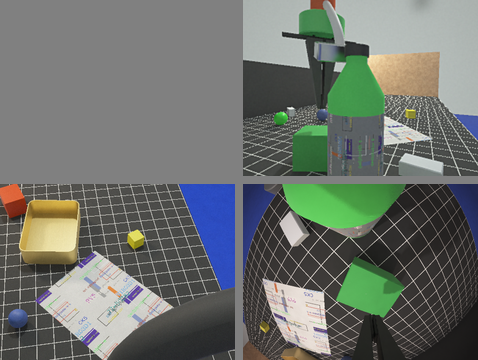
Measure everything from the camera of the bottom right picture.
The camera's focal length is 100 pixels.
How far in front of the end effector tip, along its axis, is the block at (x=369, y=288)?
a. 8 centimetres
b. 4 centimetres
b.
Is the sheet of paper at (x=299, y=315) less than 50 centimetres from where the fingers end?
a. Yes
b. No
a.
